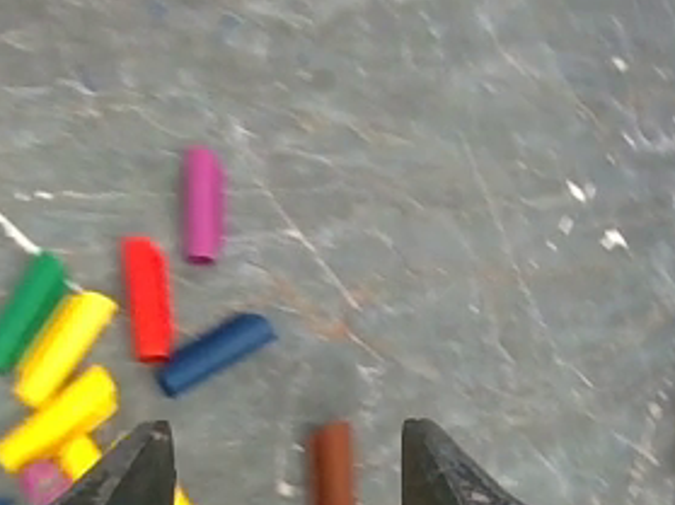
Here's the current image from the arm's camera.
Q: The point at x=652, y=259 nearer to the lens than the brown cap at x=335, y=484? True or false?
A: False.
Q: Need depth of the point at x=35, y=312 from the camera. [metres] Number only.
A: 0.294
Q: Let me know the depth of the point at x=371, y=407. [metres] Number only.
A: 0.329
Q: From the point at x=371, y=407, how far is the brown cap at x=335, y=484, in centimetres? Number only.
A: 3.5
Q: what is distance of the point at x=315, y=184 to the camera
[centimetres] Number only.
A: 35.8
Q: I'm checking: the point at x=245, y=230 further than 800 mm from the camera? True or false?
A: False.
